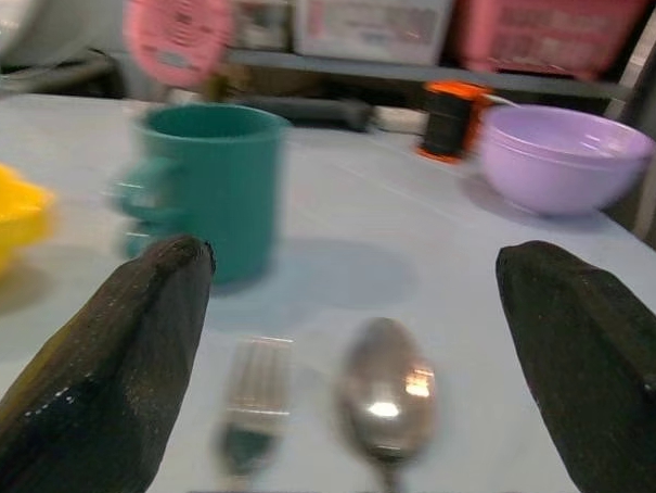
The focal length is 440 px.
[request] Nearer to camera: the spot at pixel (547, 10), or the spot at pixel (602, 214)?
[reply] Comparing the spot at pixel (547, 10) and the spot at pixel (602, 214), the smaller distance from the camera belongs to the spot at pixel (602, 214).
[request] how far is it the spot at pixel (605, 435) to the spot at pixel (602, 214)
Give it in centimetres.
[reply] The vector from the spot at pixel (605, 435) to the spot at pixel (602, 214) has a length of 44.1 centimetres.
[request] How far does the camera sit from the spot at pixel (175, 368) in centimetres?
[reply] The spot at pixel (175, 368) lies at roughly 8.1 centimetres from the camera.
